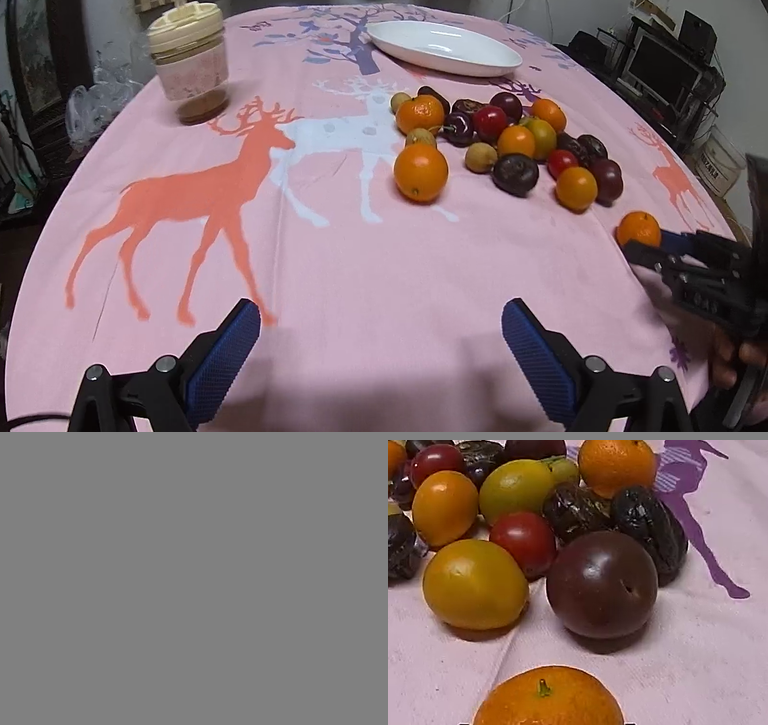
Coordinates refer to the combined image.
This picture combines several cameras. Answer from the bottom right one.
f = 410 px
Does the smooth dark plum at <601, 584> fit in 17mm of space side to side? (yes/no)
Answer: no
